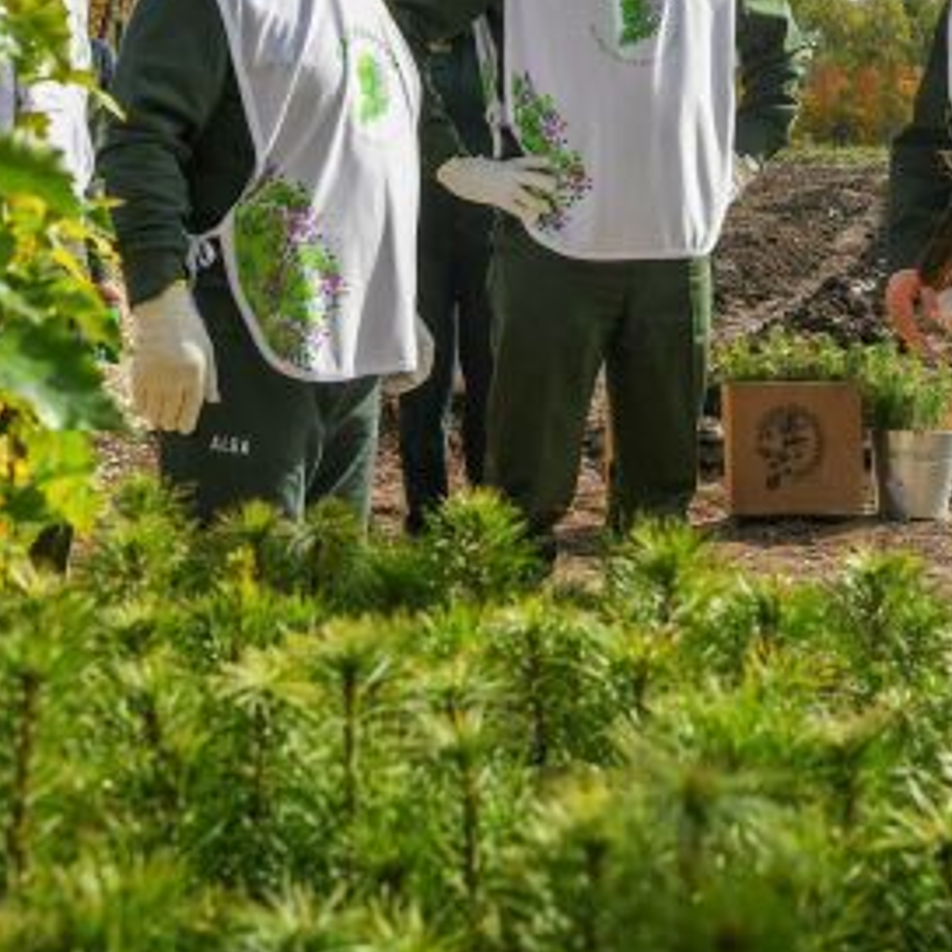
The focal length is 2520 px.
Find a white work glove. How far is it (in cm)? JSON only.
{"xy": [169, 362], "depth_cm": 320.8}
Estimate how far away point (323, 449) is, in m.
3.482
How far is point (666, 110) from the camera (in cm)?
400.6
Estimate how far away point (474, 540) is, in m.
2.118
